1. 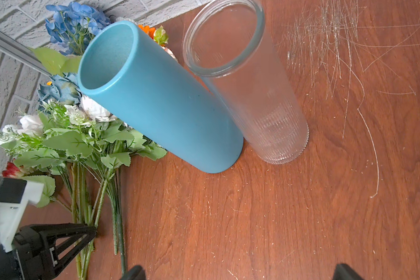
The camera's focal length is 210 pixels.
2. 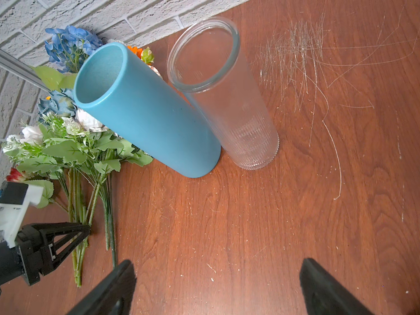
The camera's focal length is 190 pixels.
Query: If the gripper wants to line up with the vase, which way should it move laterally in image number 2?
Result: left
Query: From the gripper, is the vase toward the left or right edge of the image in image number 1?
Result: left
